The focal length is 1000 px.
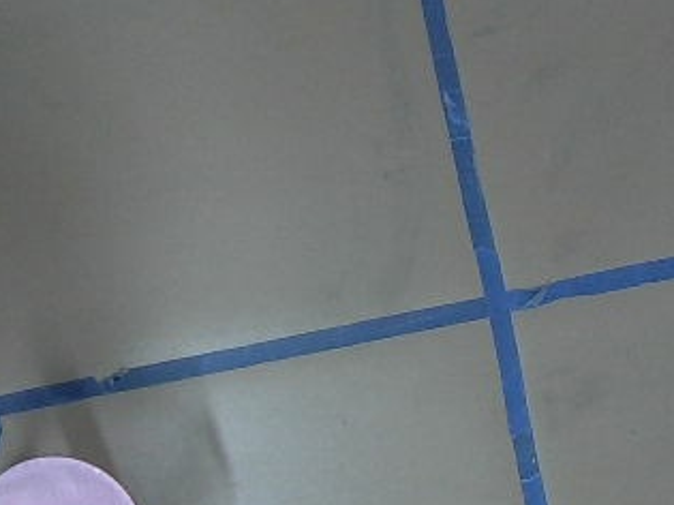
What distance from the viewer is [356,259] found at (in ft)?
1.505

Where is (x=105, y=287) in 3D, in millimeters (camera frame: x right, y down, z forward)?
(-106, 17, 474)

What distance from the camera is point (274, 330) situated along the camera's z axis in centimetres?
46.6

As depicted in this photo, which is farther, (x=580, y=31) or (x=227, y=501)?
(x=227, y=501)

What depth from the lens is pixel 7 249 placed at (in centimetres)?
47.8

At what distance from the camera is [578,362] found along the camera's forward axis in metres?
0.450

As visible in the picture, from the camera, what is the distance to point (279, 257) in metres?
0.463

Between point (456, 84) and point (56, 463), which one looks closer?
point (456, 84)

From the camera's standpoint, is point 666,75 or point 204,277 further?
point 204,277

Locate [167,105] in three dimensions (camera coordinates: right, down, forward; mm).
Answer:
(-75, -65, 464)

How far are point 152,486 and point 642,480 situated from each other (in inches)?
9.15

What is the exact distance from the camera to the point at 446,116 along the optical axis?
44.9cm

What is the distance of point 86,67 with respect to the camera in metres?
0.467

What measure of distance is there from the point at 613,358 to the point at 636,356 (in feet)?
0.036

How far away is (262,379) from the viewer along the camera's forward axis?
18.45 inches

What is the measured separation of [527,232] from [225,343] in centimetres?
14.9

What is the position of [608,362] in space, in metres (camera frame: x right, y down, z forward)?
(0.125, 0.051, 0.448)

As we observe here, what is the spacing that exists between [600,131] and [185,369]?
220mm

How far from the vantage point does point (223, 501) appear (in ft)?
1.561

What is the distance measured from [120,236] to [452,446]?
181 mm

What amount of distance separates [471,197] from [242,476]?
0.170 metres
